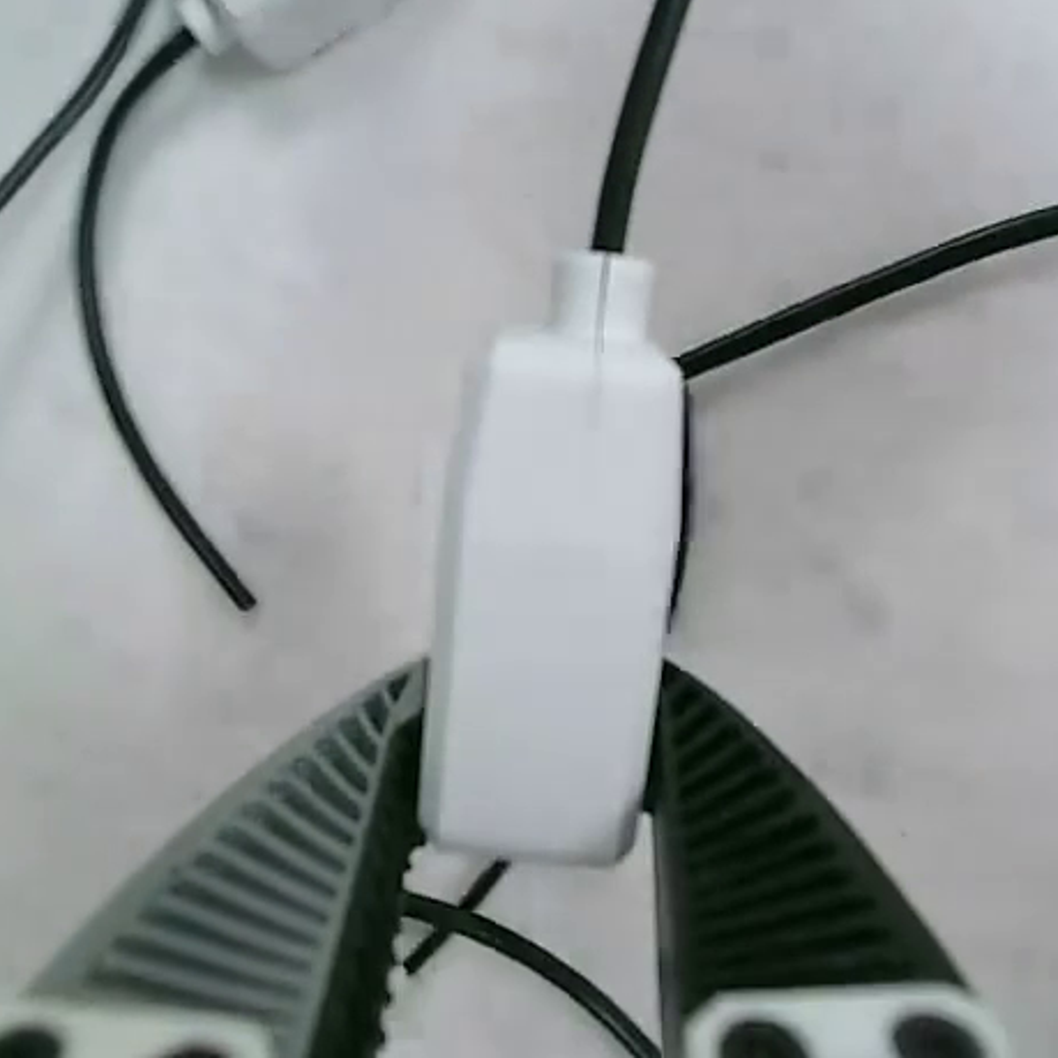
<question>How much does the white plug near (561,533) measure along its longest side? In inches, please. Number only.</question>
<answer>2.5</answer>
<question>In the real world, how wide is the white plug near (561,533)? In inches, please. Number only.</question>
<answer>0.9</answer>
